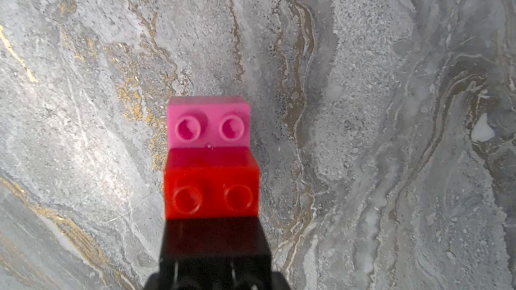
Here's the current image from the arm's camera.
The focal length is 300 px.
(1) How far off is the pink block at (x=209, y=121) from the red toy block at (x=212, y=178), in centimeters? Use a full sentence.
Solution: The 3D distance between the red toy block at (x=212, y=178) and the pink block at (x=209, y=121) comes to 2.0 cm.
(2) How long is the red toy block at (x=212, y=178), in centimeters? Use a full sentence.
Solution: The actual length of the red toy block at (x=212, y=178) is close to 3.0 cm.
